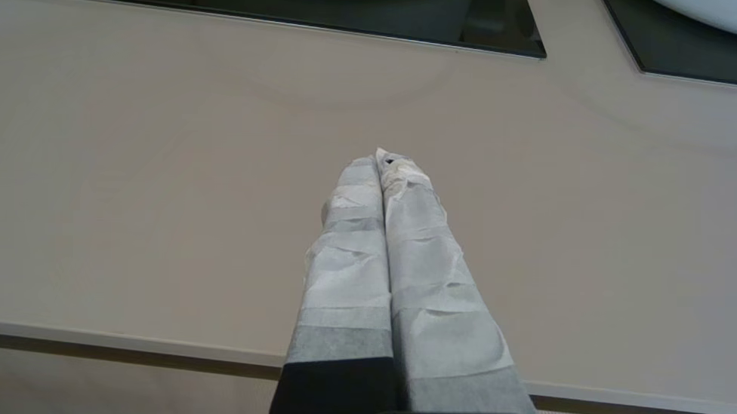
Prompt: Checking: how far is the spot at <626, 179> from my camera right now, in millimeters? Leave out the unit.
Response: 319

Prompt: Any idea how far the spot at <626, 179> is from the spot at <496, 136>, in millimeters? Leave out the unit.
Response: 86

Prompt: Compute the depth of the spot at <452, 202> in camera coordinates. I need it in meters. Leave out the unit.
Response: 0.287

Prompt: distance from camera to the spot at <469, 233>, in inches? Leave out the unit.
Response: 10.8

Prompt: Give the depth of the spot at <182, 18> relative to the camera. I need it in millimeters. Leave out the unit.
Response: 362

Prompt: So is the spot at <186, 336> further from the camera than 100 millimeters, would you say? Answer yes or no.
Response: yes

